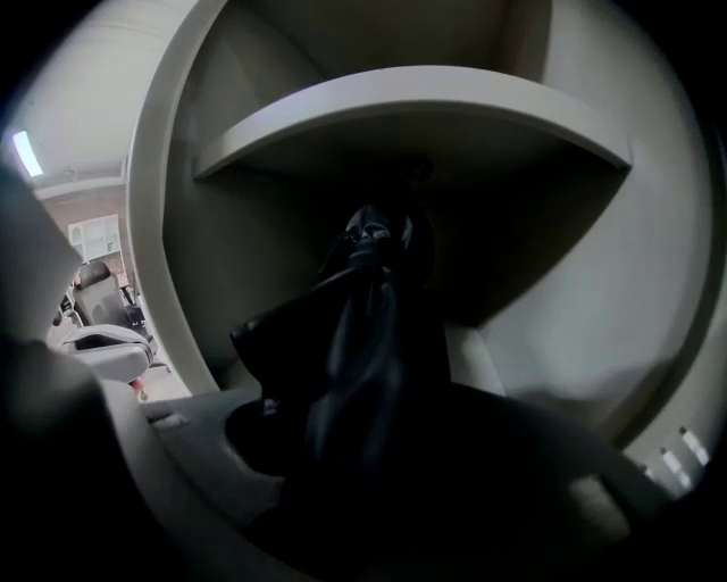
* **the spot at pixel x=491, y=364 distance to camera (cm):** 16.5
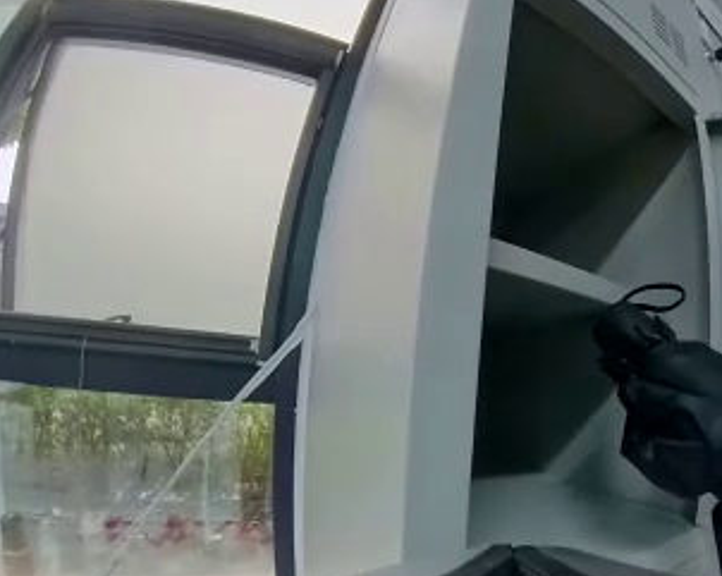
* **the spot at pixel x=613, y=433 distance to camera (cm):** 30.2
